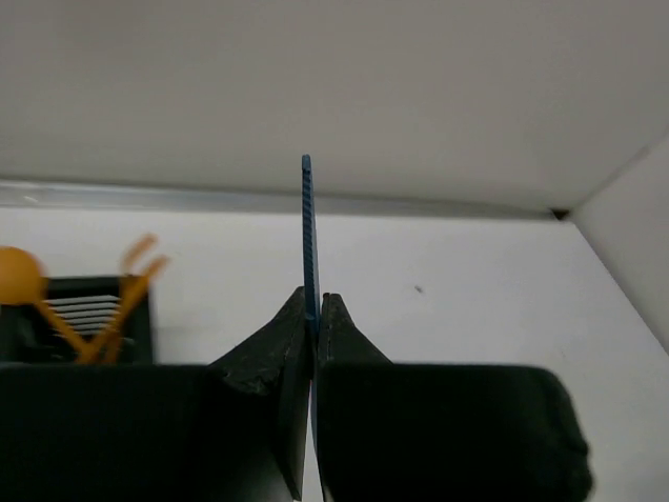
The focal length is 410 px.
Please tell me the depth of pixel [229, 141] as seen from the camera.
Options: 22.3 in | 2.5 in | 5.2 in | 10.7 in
22.3 in
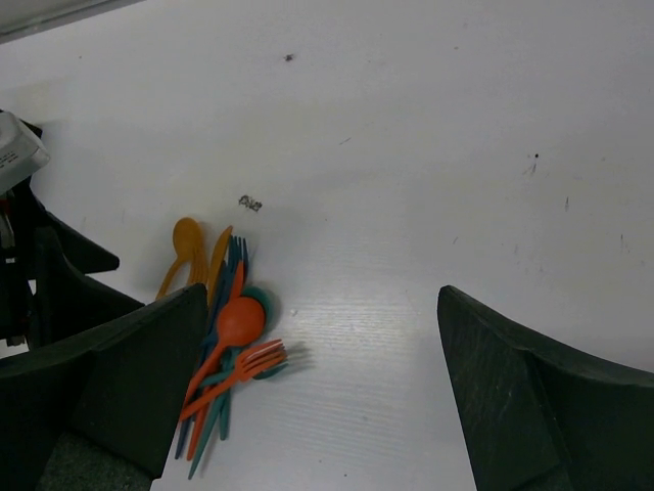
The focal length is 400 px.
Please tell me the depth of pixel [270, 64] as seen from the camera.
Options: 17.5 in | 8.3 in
17.5 in
